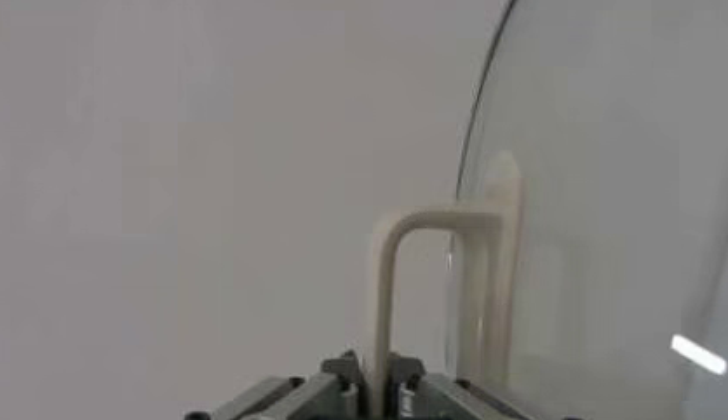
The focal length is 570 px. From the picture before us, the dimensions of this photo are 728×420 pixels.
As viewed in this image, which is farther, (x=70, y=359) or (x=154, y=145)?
(x=70, y=359)

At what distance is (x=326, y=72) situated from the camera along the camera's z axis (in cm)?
58.1

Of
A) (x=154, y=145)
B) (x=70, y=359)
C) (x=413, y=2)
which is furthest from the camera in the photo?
(x=70, y=359)

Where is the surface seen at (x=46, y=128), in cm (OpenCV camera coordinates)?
(-35.1, -9.0, 62.0)

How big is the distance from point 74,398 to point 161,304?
0.569 feet

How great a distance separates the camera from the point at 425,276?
615 mm

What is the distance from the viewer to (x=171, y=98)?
59.9 cm

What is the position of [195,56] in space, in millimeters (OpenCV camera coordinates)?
(-174, -158, 588)

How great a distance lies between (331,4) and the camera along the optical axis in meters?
0.568

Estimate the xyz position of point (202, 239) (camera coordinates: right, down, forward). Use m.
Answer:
(-0.178, 0.033, 0.625)

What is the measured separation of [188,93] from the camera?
59.6 centimetres

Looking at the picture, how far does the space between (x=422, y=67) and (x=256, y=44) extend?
168 millimetres

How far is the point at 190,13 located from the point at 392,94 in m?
0.223

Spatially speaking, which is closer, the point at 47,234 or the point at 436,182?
the point at 436,182

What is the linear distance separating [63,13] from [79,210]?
0.210 meters

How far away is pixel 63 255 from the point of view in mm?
644

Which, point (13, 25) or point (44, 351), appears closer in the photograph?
point (13, 25)

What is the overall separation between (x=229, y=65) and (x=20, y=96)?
240 millimetres

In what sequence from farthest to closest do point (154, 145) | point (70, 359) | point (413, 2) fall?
point (70, 359), point (154, 145), point (413, 2)

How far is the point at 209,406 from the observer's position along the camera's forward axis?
664 mm

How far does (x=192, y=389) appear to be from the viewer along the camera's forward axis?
66.3cm

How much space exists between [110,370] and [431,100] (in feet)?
1.583

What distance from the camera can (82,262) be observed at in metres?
0.643
